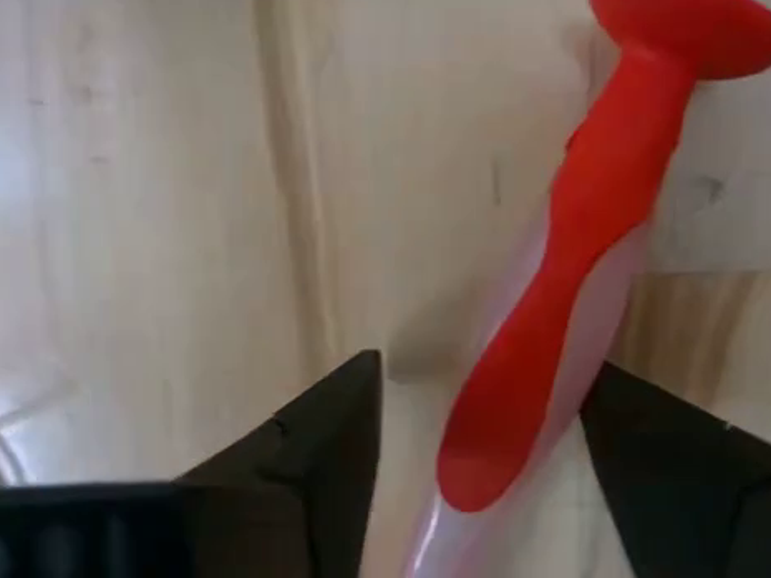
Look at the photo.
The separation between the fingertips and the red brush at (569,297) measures 3.6 centimetres.
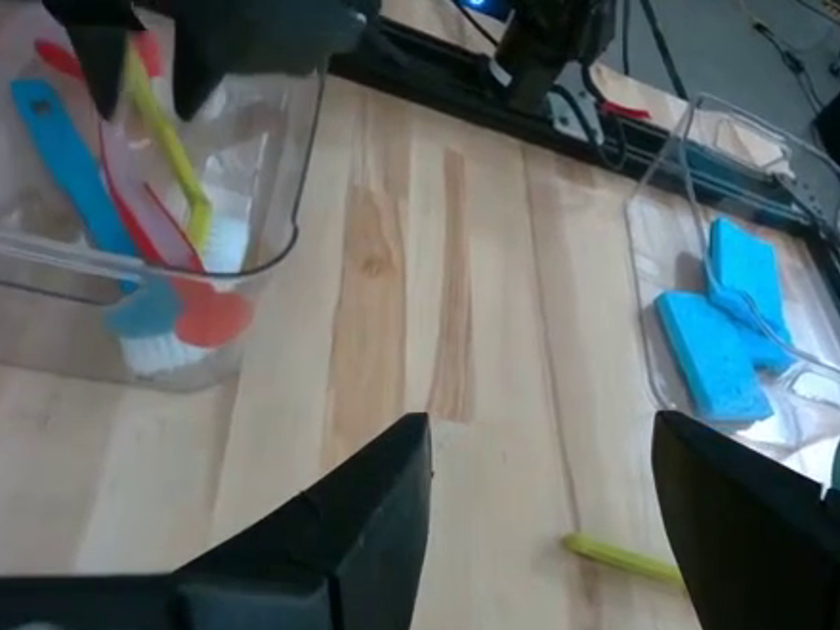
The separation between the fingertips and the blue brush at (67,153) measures 34.0 centimetres.
